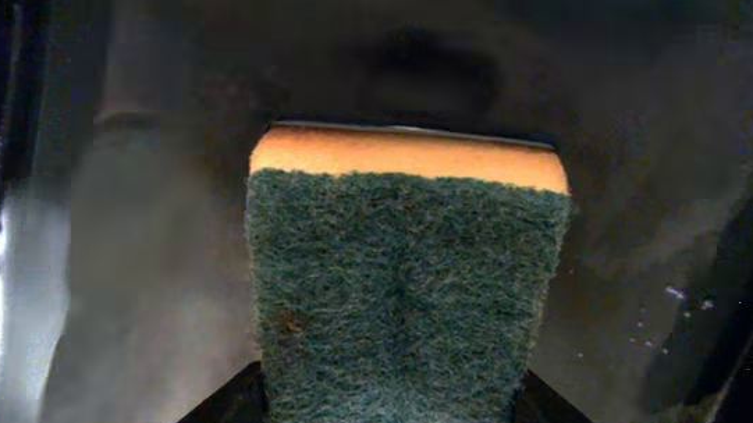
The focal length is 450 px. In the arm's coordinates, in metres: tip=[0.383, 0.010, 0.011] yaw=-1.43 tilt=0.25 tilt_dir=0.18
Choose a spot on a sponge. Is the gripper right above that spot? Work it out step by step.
Sponge: pixel (404, 283)
Where the gripper would land: (382, 387)
Offset right in the image ≈ 0.004 m
Offset up in the image ≈ 0.028 m
Image right, in the arm's axes = (cos(yaw), sin(yaw)) = (cos(-1.43), sin(-1.43)) = (0.140, -0.990)
Image up, in the arm's axes = (-sin(yaw), cos(yaw)) = (0.990, 0.140)
Move = offset right · image right + offset up · image up = 0.004 · (0.140, -0.990) + 0.028 · (0.990, 0.140) = (0.028, 0.000) m
New position = tip + move = (0.383, 0.010) + (0.028, 0.000) = (0.411, 0.010) m
Length of the move = √(0.028² + 0.000²) = 0.028 m
Lined up (within 0.02 m)? 0.028 ≥ 0.02, so no
